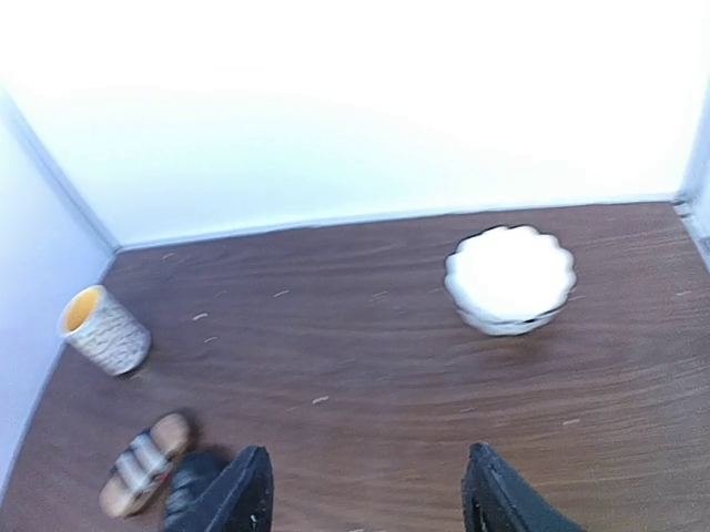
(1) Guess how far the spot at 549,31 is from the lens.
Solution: about 35.4 centimetres
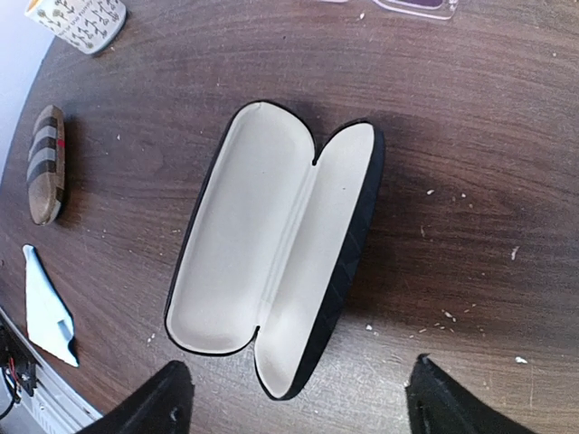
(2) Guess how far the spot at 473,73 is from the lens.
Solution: about 17.5 centimetres
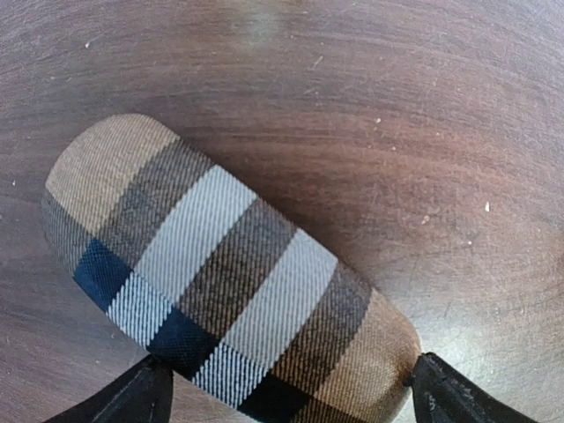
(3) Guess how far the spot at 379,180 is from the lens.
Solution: about 12.5 centimetres
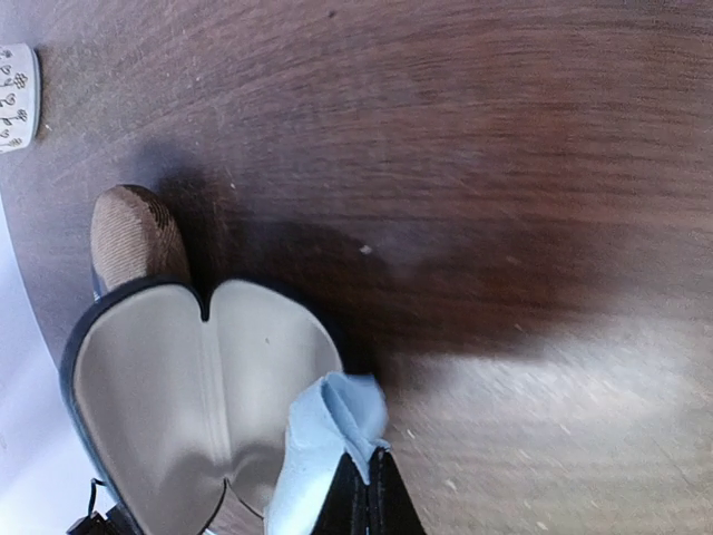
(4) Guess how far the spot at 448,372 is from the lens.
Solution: about 11.4 centimetres
